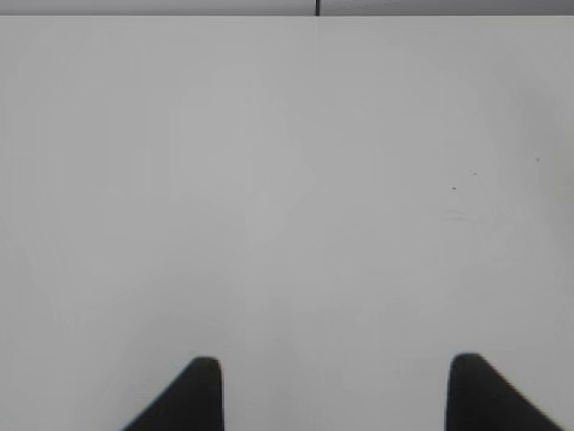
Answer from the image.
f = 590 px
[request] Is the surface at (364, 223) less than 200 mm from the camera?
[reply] no
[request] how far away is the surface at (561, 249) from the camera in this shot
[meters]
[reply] about 0.394 m
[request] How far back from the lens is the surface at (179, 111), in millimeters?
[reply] about 498 mm
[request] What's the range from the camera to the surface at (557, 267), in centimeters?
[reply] about 38.4 cm
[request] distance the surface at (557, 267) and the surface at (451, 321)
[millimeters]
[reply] about 88 mm
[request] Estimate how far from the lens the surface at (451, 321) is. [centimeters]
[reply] about 35.8 cm
